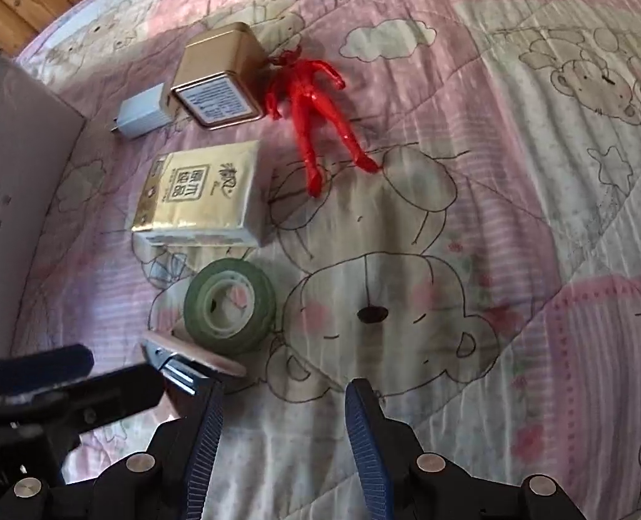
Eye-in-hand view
Given the surface at (394, 241) and the surface at (318, 471), return the one farther from the camera.
=> The surface at (394, 241).
Give the depth of the surface at (0, 157) relative to the camera. Roughly is fine.
=> 22 cm.
Guess how far the surface at (352, 245) is from the lens. Roughly is fine.
=> 18 cm.
Would you say the surface at (319, 39) is behind the surface at (434, 170), depth-wise, from the camera's view? Answer yes or no.
=> Yes.
Please tell me the depth of the surface at (164, 51) as seen from the camera. Roughly is fine.
=> 30 cm.
